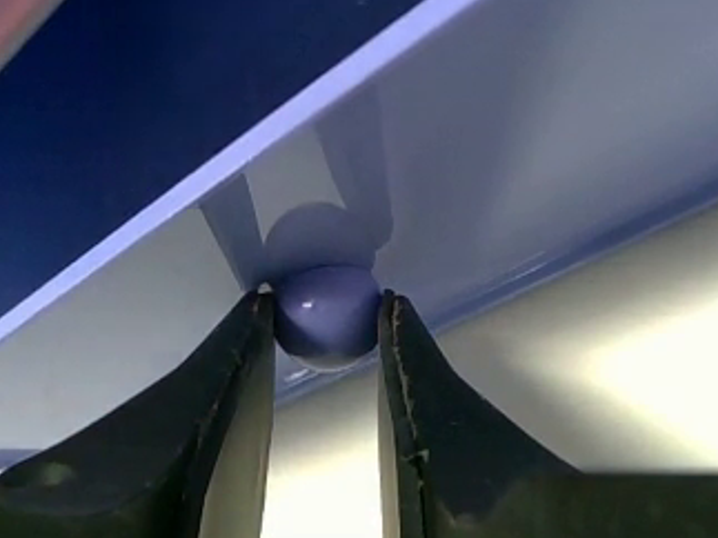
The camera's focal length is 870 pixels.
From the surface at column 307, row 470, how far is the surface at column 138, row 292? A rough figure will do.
Approx. 8 cm.
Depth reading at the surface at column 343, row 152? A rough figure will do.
Approx. 11 cm.
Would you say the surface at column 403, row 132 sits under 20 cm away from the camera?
Yes.
